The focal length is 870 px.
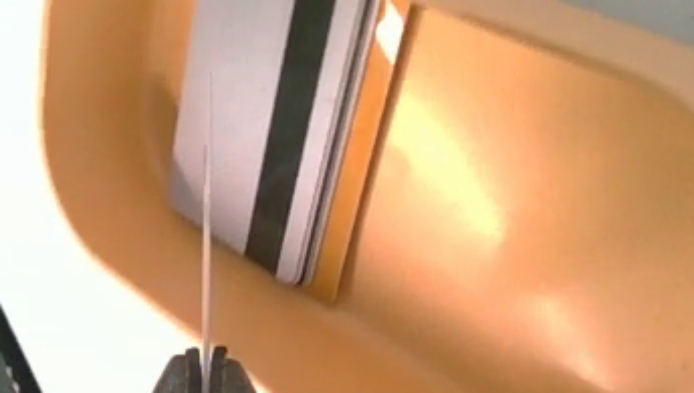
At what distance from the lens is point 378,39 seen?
0.21m

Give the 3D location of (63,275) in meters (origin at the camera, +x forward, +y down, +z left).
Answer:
(0.329, 0.031, 0.112)

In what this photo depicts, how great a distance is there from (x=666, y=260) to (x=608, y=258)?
0.038 ft

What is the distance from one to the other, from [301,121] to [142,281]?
6.1cm

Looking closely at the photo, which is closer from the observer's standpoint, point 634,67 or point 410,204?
point 634,67

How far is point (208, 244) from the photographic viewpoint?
0.23 m

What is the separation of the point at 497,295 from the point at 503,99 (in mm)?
45

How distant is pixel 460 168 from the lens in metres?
0.20

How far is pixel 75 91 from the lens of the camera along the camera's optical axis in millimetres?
244

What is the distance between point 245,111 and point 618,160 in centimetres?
9.6

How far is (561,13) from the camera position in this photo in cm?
17.3

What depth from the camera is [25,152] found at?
32.8cm

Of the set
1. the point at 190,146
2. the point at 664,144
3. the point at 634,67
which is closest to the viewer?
the point at 634,67

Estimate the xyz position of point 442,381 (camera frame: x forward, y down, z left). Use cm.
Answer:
(21.7, 4.6, -2.3)

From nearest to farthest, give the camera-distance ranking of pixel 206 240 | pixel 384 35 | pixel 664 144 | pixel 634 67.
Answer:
pixel 634 67, pixel 664 144, pixel 384 35, pixel 206 240

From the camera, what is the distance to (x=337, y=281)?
229 millimetres

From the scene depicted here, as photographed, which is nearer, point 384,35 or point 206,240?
point 384,35

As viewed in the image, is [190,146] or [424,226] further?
[190,146]

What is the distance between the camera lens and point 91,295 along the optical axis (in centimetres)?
31.9

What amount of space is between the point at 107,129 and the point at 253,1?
0.06 meters

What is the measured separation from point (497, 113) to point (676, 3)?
1.58 inches

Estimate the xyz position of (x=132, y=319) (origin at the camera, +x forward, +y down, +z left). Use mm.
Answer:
(306, 45, 78)

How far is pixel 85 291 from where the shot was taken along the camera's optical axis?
0.32 m
